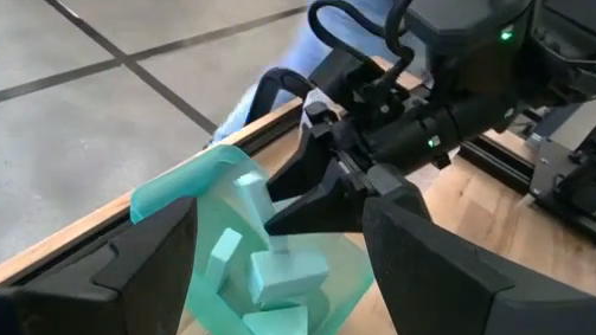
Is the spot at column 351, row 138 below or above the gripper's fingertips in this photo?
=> Above.
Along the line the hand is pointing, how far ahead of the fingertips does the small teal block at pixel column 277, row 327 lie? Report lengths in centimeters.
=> Roughly 13.7 cm.
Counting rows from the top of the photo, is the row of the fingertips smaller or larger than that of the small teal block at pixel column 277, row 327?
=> Smaller.
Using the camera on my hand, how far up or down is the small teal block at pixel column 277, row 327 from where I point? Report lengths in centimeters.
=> 17.7 cm down.
